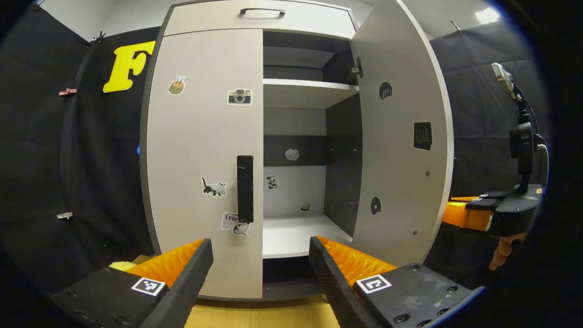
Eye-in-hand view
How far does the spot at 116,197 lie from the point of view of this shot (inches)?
24.8 inches
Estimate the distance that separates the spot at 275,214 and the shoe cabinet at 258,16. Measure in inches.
29.4 inches
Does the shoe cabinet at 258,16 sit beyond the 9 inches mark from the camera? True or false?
true
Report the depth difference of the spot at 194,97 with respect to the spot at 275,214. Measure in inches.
-15.4 inches
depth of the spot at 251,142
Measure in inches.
14.8 inches
